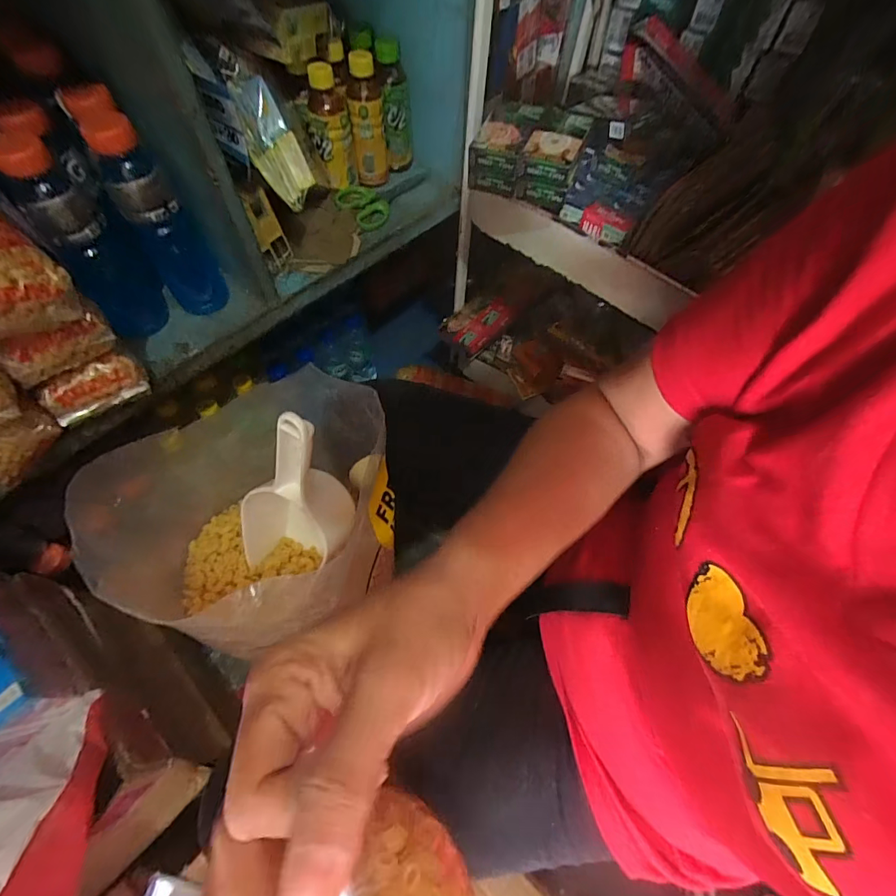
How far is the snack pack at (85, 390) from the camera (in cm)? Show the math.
Edges: (46, 411), (142, 367)
Physical size ≈ 10.2 cm
Size in the image = sqrt((142 - 46)^2 + (411 - 367)^2) = 106 px
Focal length ≈ 430 px
Depth = focal length * physical size / size in the image = 430 * 10.2 / 106 = 41.4 cm
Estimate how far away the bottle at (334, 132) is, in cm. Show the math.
Edges: (316, 59), (342, 189)
Physical size ≈ 17.2 cm
Size in the image = sqrt((342 - 316)^2 + (189 - 59)^2) = 133 px
Depth = focal length * physical size / size in the image = 430 * 17.2 / 133 = 55.6 cm
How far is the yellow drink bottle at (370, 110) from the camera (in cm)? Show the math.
Edges: (359, 49), (372, 187)
Physical size ≈ 18.8 cm
Size in the image = sqrt((372 - 359)^2 + (187 - 49)^2) = 139 px
Depth = focal length * physical size / size in the image = 430 * 18.8 / 139 = 58.2 cm
